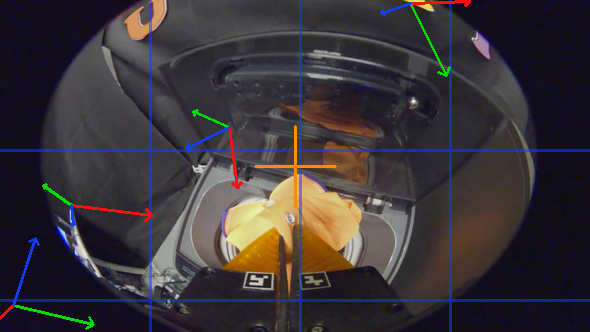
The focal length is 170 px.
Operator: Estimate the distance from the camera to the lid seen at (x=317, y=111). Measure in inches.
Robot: 5.3 inches
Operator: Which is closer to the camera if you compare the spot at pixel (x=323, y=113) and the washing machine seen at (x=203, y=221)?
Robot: the spot at pixel (x=323, y=113)
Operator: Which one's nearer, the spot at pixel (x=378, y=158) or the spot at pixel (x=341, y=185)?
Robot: the spot at pixel (x=378, y=158)
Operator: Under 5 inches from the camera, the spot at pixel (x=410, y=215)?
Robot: no
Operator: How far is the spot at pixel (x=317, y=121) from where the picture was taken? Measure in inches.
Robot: 5.7 inches
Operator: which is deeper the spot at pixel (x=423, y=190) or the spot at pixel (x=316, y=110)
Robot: the spot at pixel (x=423, y=190)
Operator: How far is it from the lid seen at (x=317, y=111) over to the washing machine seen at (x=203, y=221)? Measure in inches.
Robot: 10.7 inches
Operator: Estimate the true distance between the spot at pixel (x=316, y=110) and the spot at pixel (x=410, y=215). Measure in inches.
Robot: 9.1 inches
